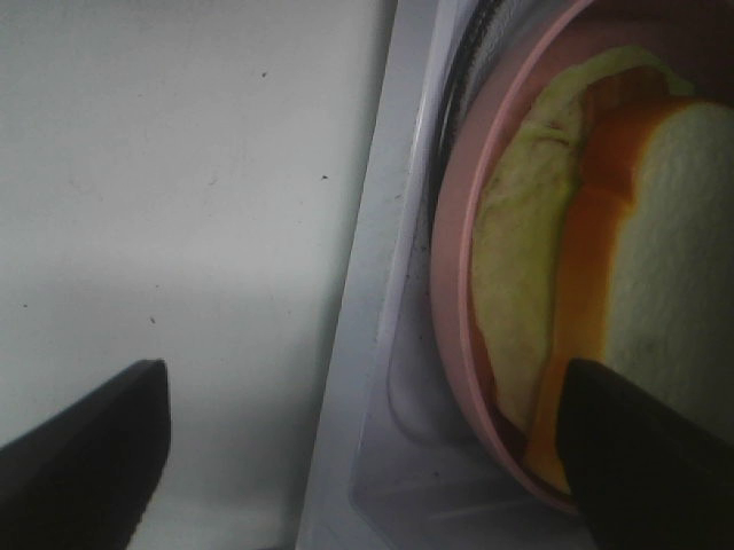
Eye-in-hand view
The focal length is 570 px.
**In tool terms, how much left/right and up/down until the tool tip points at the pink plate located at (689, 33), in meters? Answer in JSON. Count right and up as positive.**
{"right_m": 0.125, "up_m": 0.072}

